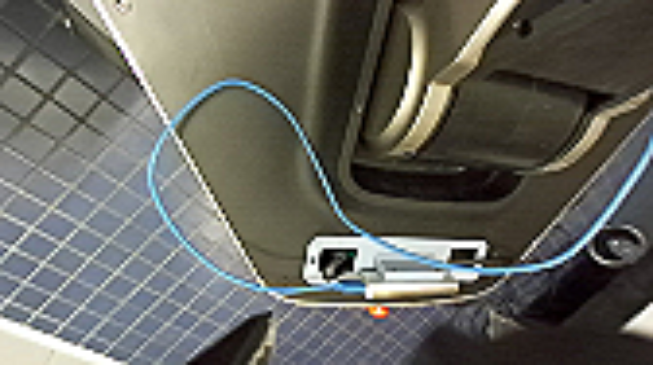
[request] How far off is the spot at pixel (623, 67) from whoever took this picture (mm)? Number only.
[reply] 214
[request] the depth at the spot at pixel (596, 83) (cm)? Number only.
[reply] 22.7
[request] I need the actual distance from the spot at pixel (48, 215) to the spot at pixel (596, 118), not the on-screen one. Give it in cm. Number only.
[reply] 76.4
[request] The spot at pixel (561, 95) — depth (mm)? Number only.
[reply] 259
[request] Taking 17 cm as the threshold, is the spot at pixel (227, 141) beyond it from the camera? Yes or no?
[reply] Yes
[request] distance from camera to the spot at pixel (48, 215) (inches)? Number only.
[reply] 23.4
